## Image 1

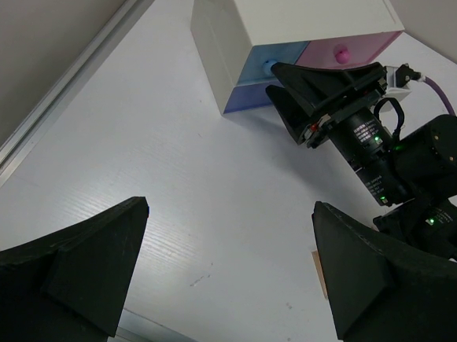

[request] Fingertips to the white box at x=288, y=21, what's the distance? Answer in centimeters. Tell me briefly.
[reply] About 28.1 centimeters.
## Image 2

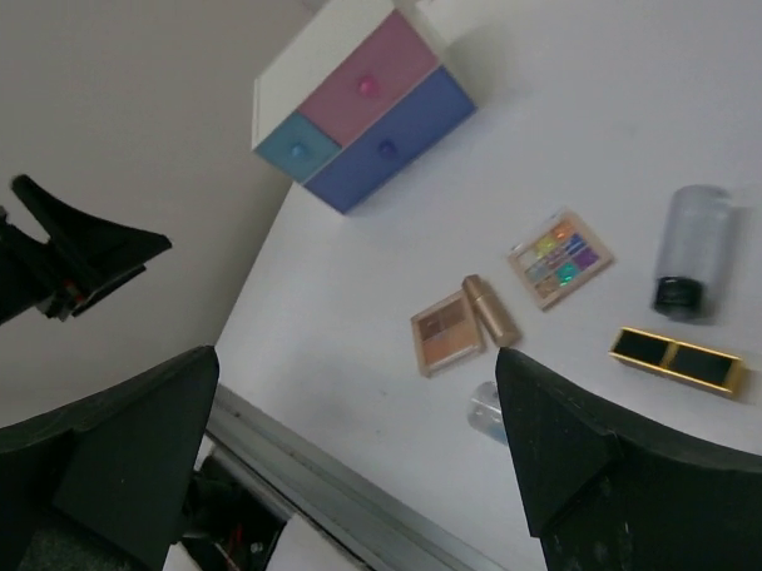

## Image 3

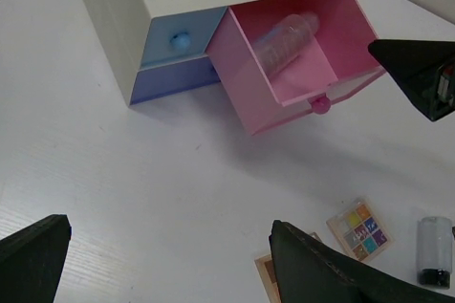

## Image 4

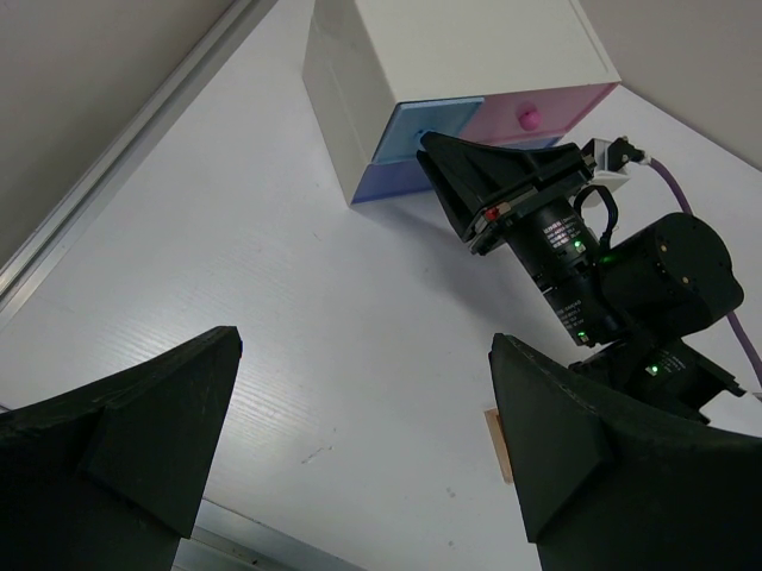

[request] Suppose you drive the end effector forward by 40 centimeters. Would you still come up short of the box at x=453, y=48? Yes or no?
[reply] No
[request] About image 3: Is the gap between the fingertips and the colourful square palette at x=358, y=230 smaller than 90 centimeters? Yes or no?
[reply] Yes
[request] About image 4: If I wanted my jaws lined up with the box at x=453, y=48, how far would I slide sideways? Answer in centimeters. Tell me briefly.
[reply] 6.0 centimeters to the right, more or less.
